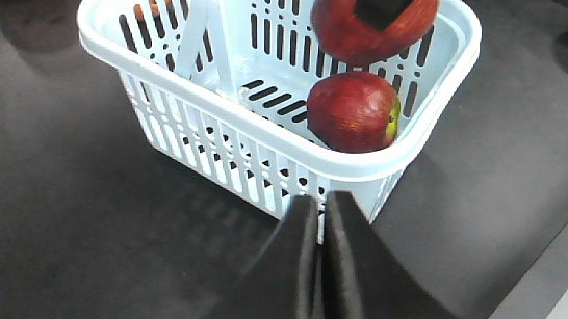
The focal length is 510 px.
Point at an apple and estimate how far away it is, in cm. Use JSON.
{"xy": [352, 105], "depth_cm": 42.7}
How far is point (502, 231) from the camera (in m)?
0.435
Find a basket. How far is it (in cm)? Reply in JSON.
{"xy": [253, 147], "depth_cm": 33.8}
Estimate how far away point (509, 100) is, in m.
0.546
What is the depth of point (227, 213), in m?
0.435
